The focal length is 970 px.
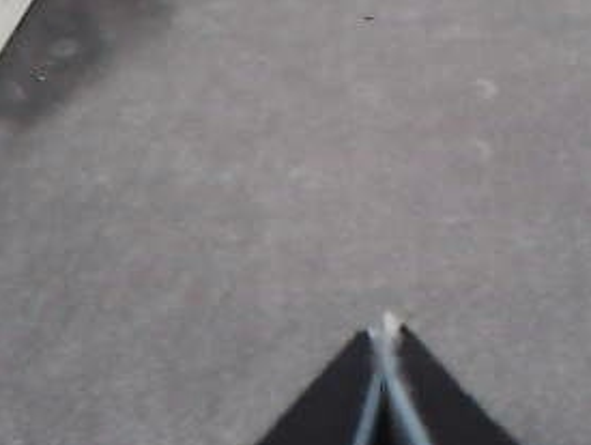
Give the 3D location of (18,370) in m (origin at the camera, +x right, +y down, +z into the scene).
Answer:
(-0.081, 0.043, 0.300)

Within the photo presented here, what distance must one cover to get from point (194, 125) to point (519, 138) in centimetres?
13.6

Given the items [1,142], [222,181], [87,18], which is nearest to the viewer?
[222,181]

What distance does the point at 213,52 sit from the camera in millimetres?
463

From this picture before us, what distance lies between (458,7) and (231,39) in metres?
0.12

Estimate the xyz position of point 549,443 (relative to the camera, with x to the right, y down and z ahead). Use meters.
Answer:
(0.070, 0.061, 0.267)

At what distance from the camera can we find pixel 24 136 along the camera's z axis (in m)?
0.41

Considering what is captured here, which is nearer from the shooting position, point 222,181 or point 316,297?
point 316,297

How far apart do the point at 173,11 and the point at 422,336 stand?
26.7 cm

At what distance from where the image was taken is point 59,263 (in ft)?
1.11

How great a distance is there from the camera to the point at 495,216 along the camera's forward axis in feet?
1.15

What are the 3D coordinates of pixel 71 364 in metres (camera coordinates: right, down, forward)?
(-0.066, 0.042, 0.301)

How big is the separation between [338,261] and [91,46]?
20.2 cm

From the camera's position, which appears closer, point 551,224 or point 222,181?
point 551,224

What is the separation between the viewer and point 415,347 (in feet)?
0.41

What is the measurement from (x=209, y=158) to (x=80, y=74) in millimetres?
97

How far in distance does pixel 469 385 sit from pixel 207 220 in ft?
0.39

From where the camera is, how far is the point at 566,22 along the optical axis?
18.87 inches

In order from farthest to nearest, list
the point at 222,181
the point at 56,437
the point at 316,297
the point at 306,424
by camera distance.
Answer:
the point at 222,181 → the point at 316,297 → the point at 56,437 → the point at 306,424

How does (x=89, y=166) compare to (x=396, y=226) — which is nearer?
(x=396, y=226)

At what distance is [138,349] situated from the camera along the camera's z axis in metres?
0.30

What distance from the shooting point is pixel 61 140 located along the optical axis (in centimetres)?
40.3

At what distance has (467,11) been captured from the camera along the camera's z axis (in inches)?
19.48
